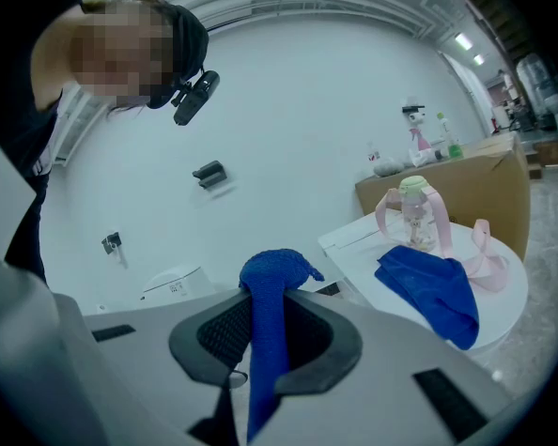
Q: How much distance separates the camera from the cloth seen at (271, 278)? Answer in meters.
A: 0.101 meters
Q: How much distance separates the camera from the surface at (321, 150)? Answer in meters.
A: 0.826 meters
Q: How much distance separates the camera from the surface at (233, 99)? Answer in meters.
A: 0.757 meters
